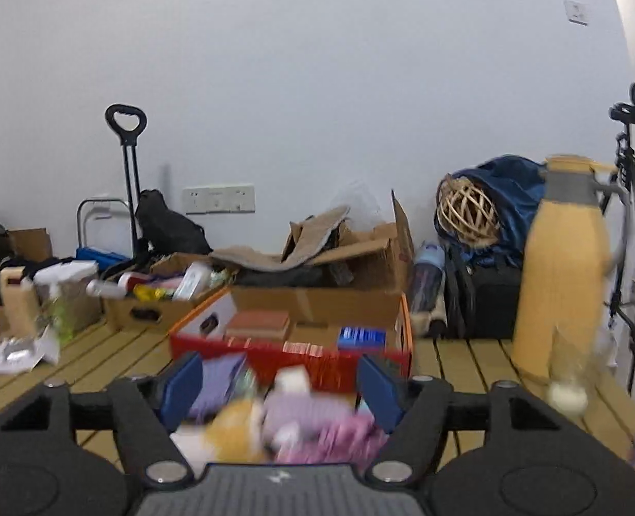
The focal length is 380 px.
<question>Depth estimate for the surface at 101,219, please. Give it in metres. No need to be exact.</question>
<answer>Its depth is about 1.33m.</answer>
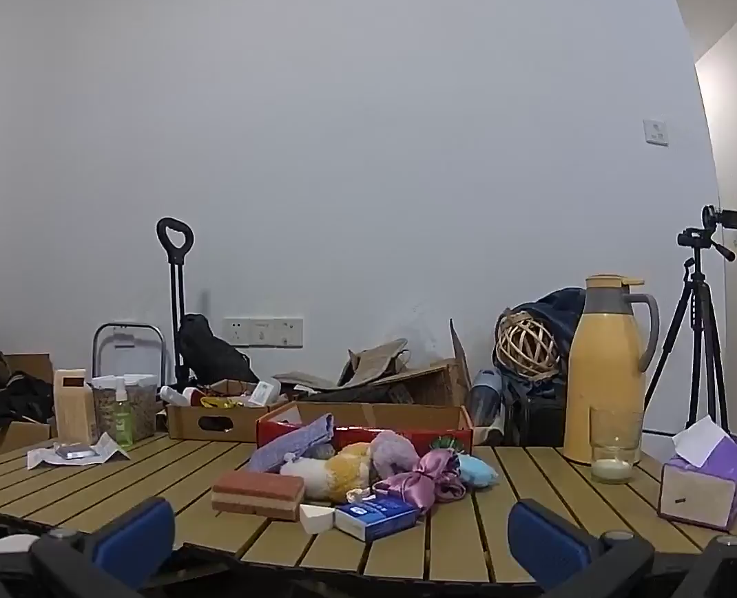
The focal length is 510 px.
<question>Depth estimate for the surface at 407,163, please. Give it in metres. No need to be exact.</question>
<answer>Its depth is about 1.56m.</answer>
